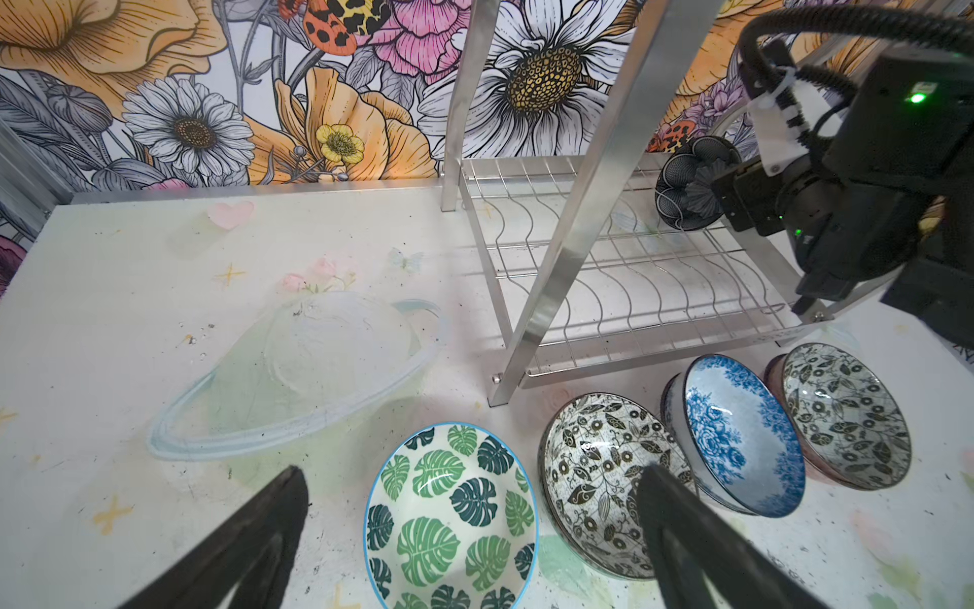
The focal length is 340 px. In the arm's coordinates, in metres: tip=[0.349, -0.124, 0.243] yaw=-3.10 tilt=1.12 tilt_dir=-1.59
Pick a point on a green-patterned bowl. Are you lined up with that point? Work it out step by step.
Green-patterned bowl: at (451, 516)
Spot straight below the gripper: (438, 543)
Gap right in the picture ≈ 0.010 m
Gap up in the picture ≈ 0.018 m
Picture right, in the arm's axes = (cos(yaw), sin(yaw)) = (cos(-3.10), sin(-3.10)) = (-0.999, -0.042)
Picture up, in the arm's axes = (-sin(yaw), cos(yaw)) = (0.042, -0.999)
Move = gap right · picture right + gap up · picture up = 0.010 · (-0.999, -0.042) + 0.018 · (0.042, -0.999) = (-0.009, -0.018) m
New position = tip + move = (0.349, -0.124) + (-0.009, -0.018) = (0.340, -0.142) m
Length of the move = √((-0.009)² + (-0.018)²) = 0.02012 m
Lined up (within 0.02 m)? 0.02012 ≥ 0.02, so no
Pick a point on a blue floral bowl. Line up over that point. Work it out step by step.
Blue floral bowl: at (728, 424)
Spot straight below the gripper: (438, 543)
Gap right in the picture ≈ 0.272 m
Gap up in the picture ≈ 0.086 m
Picture right, in the arm's axes = (cos(yaw), sin(yaw)) = (cos(-3.10), sin(-3.10)) = (-0.999, -0.042)
Picture up, in the arm's axes = (-sin(yaw), cos(yaw)) = (0.042, -0.999)
Move = gap right · picture right + gap up · picture up = 0.272 · (-0.999, -0.042) + 0.086 · (0.042, -0.999) = (-0.268, -0.097) m
New position = tip + move = (0.349, -0.124) + (-0.268, -0.097) = (0.081, -0.221) m
Length of the move = √((-0.268)² + (-0.097)²) = 0.285 m
Lined up before moving (within 0.02 m)? 0.285 ≥ 0.02, so no
